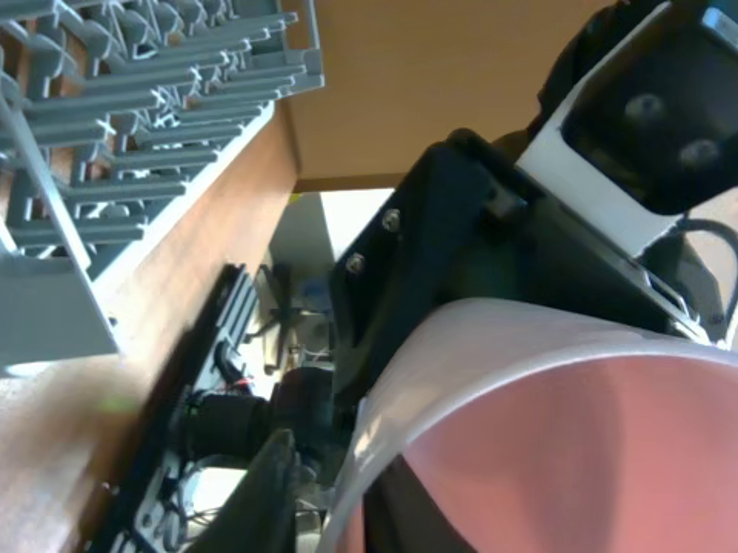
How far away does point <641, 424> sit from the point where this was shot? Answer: 12.2 centimeters.
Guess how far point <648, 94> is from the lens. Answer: 13.3 centimeters.
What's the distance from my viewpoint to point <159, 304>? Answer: 42.9 centimeters.
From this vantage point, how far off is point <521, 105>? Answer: 77.5 centimeters.
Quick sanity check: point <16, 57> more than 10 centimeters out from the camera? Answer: Yes.
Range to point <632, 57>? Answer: 13.0 centimeters.
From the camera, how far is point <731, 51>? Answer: 11.8 centimeters.
